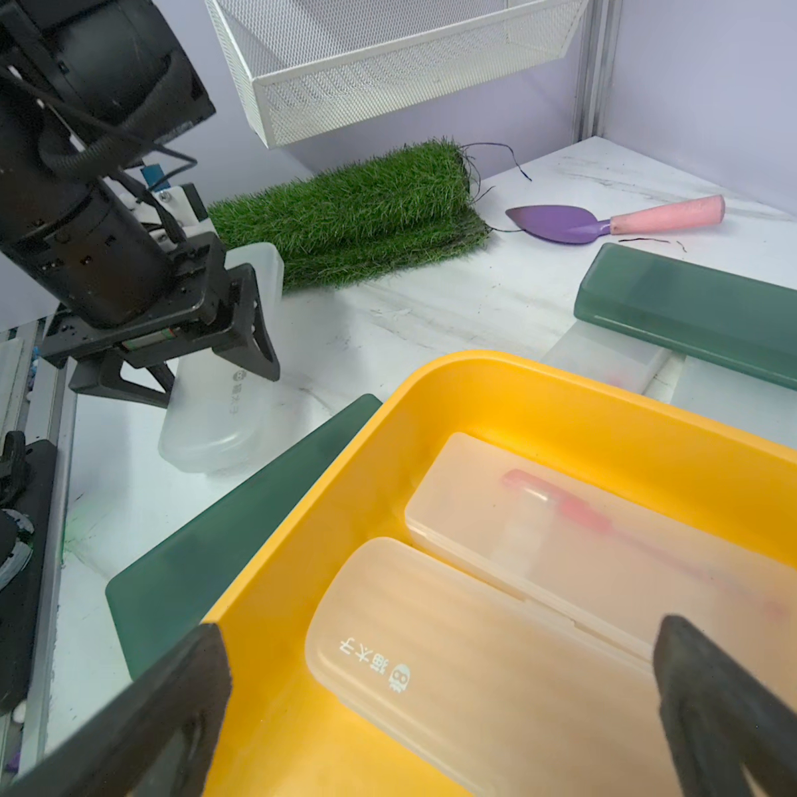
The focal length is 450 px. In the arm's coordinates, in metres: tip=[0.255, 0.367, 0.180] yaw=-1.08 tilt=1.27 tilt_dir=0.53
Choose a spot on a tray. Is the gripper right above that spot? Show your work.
Tray: pixel (562, 386)
Where the gripper would land: (464, 763)
Offset right in the picture ≈ 0.065 m
Offset up in the picture ≈ 0.154 m
Picture right, in the arm's axes = (cos(yaw), sin(yaw)) = (cos(-1.08), sin(-1.08)) = (0.471, -0.882)
Picture up, in the arm's axes = (-sin(yaw), cos(yaw)) = (0.882, 0.471)
Move = offset right × picture right + offset up × picture up = 0.065 × (0.471, -0.882) + 0.154 × (0.882, 0.471) = (0.166, 0.015) m
New position = tip + move = (0.255, 0.367) + (0.166, 0.015) = (0.421, 0.382) m
Length of the move = √(0.166² + 0.015²) = 0.167 m
Lined up (within 0.02 m)? 0.167 ≥ 0.02, so no
